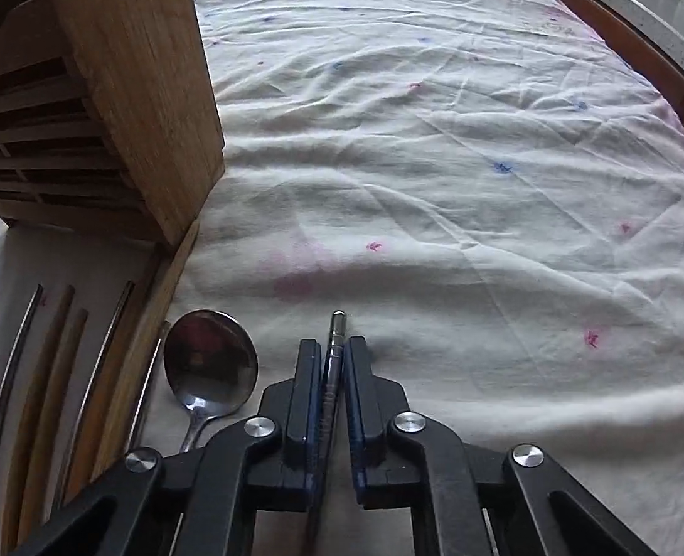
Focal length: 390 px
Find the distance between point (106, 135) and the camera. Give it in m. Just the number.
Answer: 0.094
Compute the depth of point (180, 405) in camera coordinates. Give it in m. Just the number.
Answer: 0.114
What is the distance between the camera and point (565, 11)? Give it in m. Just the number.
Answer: 0.281
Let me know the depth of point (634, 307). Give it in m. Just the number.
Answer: 0.122
